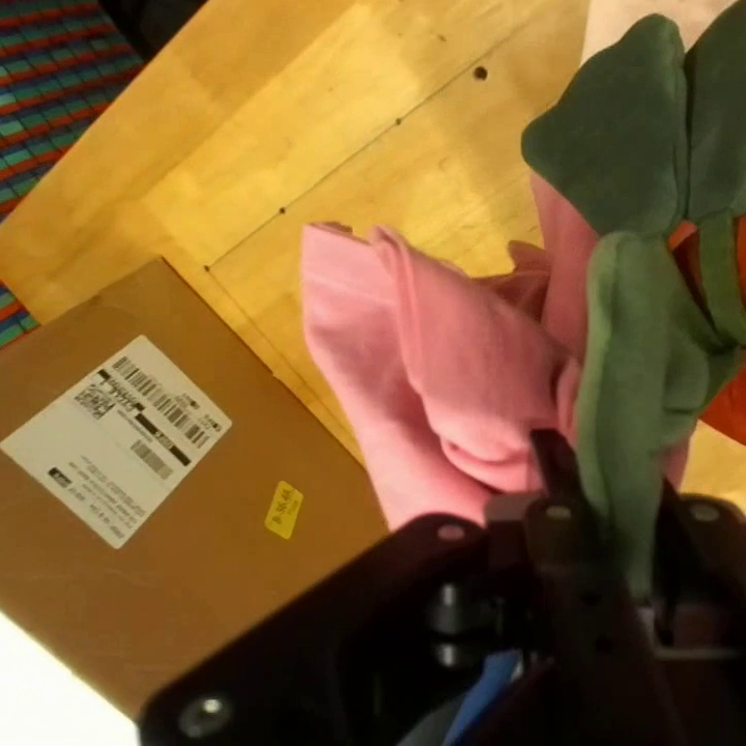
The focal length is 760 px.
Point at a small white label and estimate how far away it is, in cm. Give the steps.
Position in the image: (121, 436)
Edge pixels: (70, 389), (173, 488)
Apparent size = sqrt((173 - 70)**2 + (488 - 389)**2) = 143 px
True size ~ 10.1 cm
Distance = focal length * true size / apparent size = 760 * 10.1 / 143 = 53.7 cm
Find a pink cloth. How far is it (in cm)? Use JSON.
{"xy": [449, 350], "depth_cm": 18.5}
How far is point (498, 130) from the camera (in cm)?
52.2
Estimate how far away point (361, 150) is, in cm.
56.1
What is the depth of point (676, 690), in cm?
9.0
